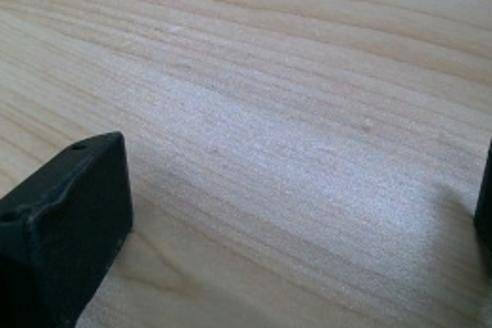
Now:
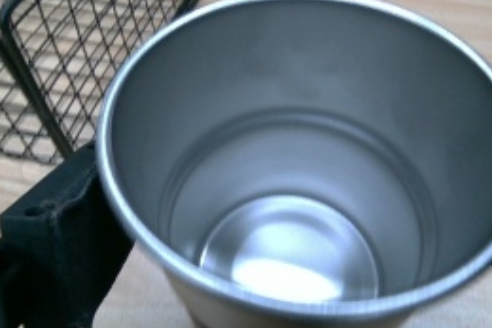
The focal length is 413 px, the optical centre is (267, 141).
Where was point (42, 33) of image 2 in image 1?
out of view
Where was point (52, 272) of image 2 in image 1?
on the gripper
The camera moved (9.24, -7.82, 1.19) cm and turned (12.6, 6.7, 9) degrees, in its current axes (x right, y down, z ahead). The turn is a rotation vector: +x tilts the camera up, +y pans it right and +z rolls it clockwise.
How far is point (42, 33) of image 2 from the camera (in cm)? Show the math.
In image 1: out of view, so can't triangulate
Estimated depth ≈ 22.6 cm
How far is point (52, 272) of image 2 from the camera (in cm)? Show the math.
In image 1: it moves with the camera, so can't triangulate
Estimated depth ≈ 6.2 cm
